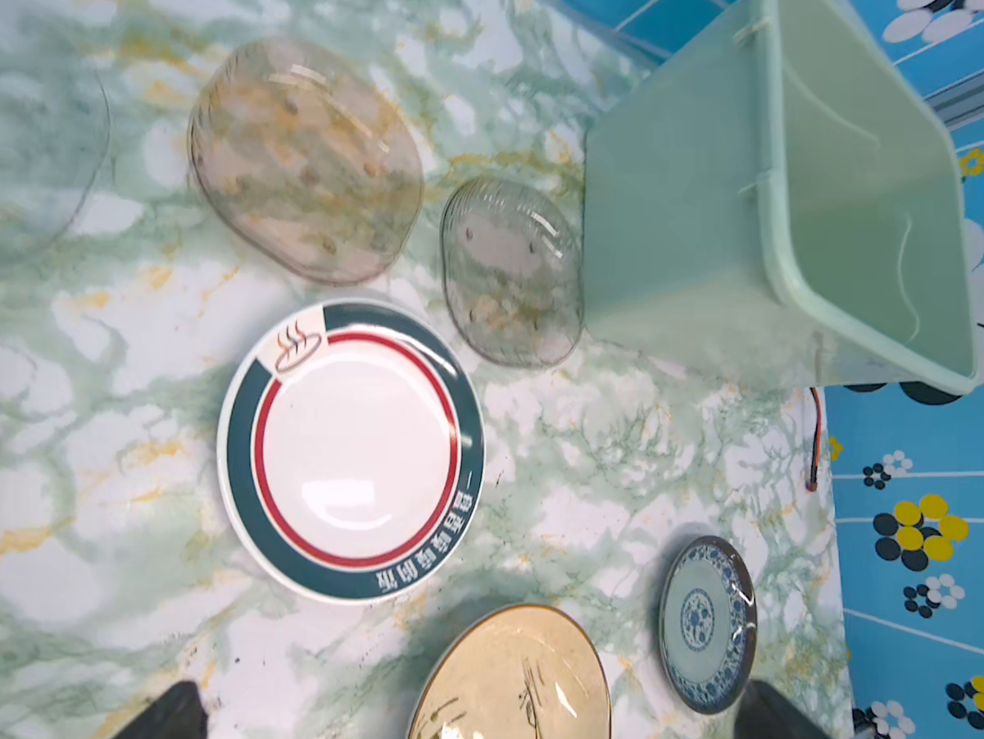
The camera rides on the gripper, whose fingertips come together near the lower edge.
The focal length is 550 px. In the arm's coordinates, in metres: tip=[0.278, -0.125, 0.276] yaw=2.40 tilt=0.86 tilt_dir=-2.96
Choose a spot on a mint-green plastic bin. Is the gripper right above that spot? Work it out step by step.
Mint-green plastic bin: pixel (773, 184)
Where the gripper would land: (185, 571)
Offset right in the picture ≈ 0.282 m
Offset up in the picture ≈ 0.215 m
Picture right, in the arm's axes = (cos(yaw), sin(yaw)) = (cos(2.40), sin(2.40)) = (-0.737, 0.675)
Picture up, in the arm's axes = (-sin(yaw), cos(yaw)) = (-0.675, -0.737)
Move = offset right × picture right + offset up × picture up = 0.282 × (-0.737, 0.675) + 0.215 × (-0.675, -0.737) = (-0.353, 0.032) m
New position = tip + move = (0.278, -0.125) + (-0.353, 0.032) = (-0.075, -0.093) m
Length of the move = √((-0.353)² + 0.032²) = 0.354 m
Lined up (within 0.02 m)? 0.354 ≥ 0.02, so no
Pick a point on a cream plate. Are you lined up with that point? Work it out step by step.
Cream plate: pixel (511, 724)
Where the gripper would land: (185, 571)
Offset right in the picture ≈ 0.228 m
Offset up in the picture ≈ -0.117 m
Picture right, in the arm's axes = (cos(yaw), sin(yaw)) = (cos(2.40), sin(2.40)) = (-0.737, 0.675)
Picture up, in the arm's axes = (-sin(yaw), cos(yaw)) = (-0.675, -0.737)
Move = offset right × picture right + offset up × picture up = 0.228 × (-0.737, 0.675) + (-0.117) × (-0.675, -0.737) = (-0.089, 0.240) m
New position = tip + move = (0.278, -0.125) + (-0.089, 0.240) = (0.189, 0.115) m
Length of the move = √((-0.089)² + 0.240²) = 0.256 m
Lined up (within 0.02 m)? 0.256 ≥ 0.02, so no
